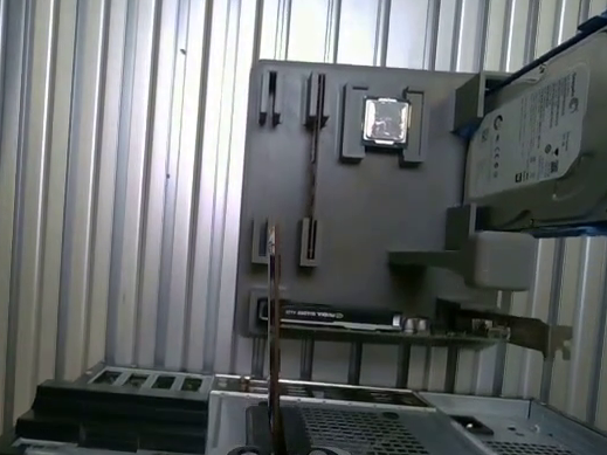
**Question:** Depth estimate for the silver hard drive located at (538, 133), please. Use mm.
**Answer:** Somewhere near 272 mm.

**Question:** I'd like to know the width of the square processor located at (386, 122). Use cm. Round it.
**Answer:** I'd put it at 3 cm.

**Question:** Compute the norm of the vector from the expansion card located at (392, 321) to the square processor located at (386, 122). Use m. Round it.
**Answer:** roughly 0.15 m

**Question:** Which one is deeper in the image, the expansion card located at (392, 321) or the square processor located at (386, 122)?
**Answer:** The square processor is further away.

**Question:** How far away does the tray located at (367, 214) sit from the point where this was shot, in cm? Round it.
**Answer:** Roughly 36 cm from the viewpoint.

